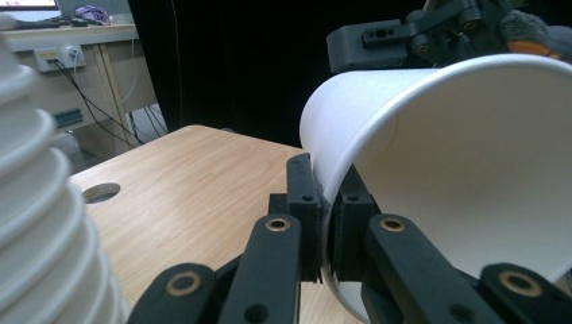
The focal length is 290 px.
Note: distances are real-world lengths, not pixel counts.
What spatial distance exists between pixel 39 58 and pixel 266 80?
91.4cm

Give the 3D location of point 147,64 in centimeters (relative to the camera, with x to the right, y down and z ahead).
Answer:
(-65.3, -46.2, 137.3)

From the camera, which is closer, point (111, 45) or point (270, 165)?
point (270, 165)

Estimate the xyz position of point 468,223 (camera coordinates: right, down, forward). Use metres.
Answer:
(0.094, 0.031, 0.149)

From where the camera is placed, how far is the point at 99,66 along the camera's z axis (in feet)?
4.43

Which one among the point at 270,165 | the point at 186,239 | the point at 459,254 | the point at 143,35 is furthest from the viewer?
the point at 143,35

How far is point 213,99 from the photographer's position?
4.408 feet

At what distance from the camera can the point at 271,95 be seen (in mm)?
1149

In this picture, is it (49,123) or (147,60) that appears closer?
(49,123)

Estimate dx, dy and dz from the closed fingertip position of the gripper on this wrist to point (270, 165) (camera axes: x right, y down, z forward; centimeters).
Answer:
(-3.4, -0.3, 34.1)

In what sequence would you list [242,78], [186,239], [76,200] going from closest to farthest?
[76,200]
[186,239]
[242,78]

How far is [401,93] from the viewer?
0.246ft

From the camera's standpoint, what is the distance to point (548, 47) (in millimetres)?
158

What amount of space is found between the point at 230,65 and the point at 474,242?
1186 millimetres

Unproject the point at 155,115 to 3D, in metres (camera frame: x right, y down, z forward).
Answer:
(-0.763, -0.274, 1.707)

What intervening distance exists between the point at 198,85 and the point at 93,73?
49.4cm

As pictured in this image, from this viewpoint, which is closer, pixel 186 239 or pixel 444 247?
pixel 444 247

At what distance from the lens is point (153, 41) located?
1293mm

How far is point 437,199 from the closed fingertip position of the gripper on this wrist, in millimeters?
93

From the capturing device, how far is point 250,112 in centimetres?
125.8

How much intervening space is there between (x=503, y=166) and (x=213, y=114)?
134.7cm

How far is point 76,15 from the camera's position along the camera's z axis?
146.2 cm

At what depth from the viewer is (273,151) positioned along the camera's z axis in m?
0.50

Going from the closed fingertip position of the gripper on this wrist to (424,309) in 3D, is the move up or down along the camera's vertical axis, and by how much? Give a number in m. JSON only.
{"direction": "down", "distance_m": 0.017}

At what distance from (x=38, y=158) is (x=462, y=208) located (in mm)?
180

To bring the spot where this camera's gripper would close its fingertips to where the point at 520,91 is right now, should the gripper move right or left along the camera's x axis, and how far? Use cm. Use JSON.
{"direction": "right", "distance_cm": 6.9}

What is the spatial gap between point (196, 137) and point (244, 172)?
0.563 ft
